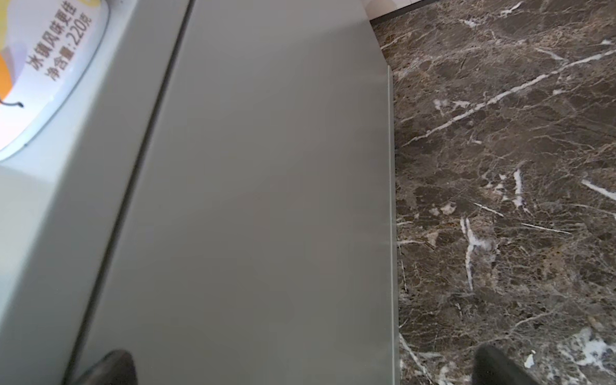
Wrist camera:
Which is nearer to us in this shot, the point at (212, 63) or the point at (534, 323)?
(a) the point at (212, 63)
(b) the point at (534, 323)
(a) the point at (212, 63)
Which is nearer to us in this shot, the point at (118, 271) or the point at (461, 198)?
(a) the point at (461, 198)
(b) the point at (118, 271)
(b) the point at (118, 271)
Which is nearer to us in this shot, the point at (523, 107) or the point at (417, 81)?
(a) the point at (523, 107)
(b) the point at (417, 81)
(a) the point at (523, 107)
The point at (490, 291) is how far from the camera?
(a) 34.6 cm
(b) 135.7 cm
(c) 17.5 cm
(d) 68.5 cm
(a) 34.6 cm
